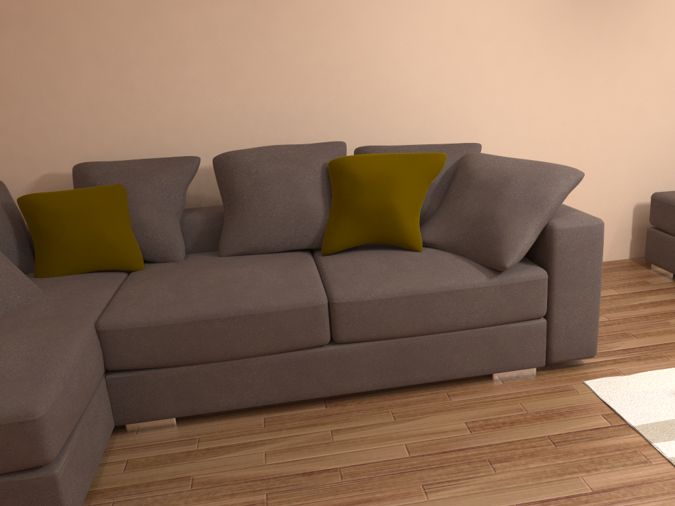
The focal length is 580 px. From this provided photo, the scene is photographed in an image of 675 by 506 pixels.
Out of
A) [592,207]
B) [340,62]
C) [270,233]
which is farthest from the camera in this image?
[592,207]

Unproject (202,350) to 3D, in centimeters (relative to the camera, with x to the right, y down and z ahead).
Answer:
(-59, 42, 254)

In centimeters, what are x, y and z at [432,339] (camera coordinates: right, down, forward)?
(43, 40, 269)

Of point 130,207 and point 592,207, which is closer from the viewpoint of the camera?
point 130,207

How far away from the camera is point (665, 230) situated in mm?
3885

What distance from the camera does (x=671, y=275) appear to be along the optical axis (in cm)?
392

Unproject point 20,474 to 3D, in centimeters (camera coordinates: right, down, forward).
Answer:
(-103, 72, 191)

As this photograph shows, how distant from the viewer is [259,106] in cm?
369

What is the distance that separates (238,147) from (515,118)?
1.86 meters

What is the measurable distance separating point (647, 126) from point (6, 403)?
13.6 feet

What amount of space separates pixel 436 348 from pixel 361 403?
0.43 metres

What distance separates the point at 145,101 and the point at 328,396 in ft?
7.00

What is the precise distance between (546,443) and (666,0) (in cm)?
316

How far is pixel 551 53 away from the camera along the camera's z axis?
385cm

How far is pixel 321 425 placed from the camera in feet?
8.46

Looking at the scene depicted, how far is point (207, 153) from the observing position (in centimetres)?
373

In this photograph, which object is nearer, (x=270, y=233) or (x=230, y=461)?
(x=230, y=461)

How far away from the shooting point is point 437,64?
12.4 feet

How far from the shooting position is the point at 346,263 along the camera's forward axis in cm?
293

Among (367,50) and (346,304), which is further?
(367,50)

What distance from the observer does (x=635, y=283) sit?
388 centimetres

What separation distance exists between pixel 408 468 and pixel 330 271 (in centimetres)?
100

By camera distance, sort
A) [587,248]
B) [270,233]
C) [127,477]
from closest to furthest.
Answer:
1. [127,477]
2. [587,248]
3. [270,233]
